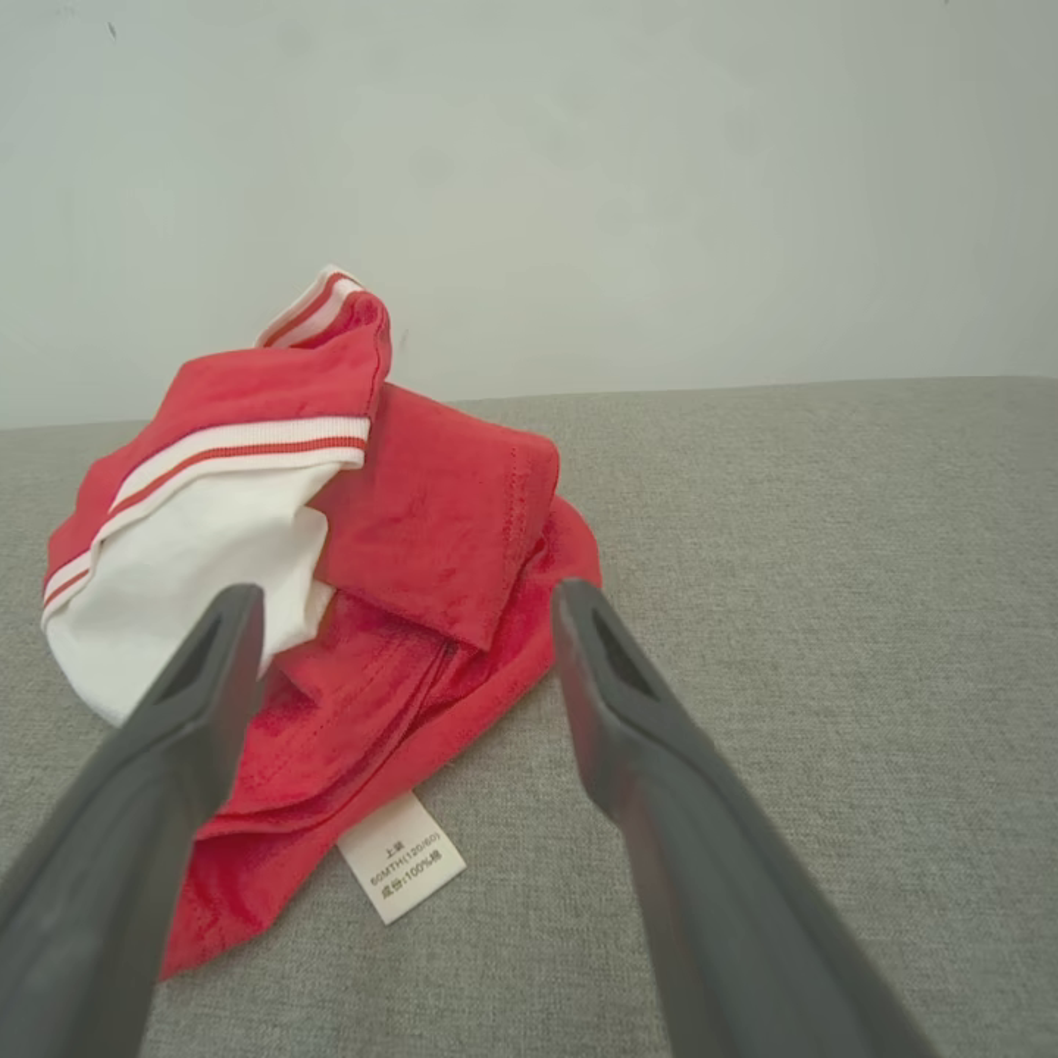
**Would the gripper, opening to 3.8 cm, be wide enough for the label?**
yes

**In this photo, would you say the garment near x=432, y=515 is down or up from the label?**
up

